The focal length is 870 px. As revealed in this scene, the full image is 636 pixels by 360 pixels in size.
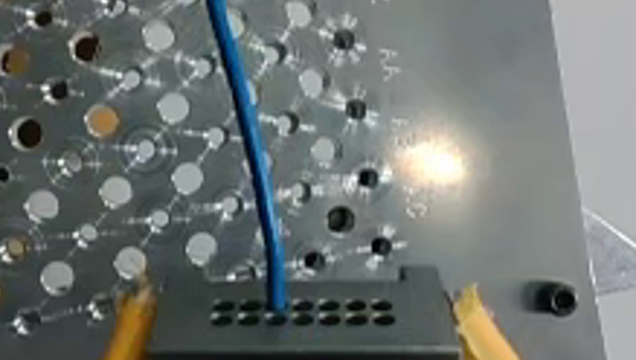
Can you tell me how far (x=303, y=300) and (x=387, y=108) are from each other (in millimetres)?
128

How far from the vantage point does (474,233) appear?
25.6 cm

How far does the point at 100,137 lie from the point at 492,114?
111mm

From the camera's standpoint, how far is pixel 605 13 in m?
0.281

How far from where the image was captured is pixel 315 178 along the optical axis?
0.247 meters

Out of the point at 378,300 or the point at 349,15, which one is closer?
the point at 378,300

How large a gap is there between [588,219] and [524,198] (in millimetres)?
34

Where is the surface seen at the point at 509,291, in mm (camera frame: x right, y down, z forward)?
(56, 33, 258)

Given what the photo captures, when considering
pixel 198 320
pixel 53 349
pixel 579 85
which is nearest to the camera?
pixel 198 320

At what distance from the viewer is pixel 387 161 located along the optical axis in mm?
250

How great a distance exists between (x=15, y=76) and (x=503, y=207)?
0.142 m

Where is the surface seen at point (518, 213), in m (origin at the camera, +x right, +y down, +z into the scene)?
(0.059, 0.010, 0.258)

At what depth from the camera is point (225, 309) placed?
0.422 ft

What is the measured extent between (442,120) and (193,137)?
72mm

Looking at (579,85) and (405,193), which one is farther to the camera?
(579,85)

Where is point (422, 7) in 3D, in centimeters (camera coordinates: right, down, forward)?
(3.0, -4.9, 25.0)

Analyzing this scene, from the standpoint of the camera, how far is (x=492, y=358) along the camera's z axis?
0.125m

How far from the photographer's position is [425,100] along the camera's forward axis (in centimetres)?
25.2

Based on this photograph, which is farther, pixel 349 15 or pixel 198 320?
pixel 349 15

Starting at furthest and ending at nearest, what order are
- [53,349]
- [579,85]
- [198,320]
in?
[579,85]
[53,349]
[198,320]

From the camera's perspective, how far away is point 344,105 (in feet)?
0.812

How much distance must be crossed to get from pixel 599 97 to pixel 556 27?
0.027m

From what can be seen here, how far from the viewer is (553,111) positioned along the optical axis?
0.258 metres
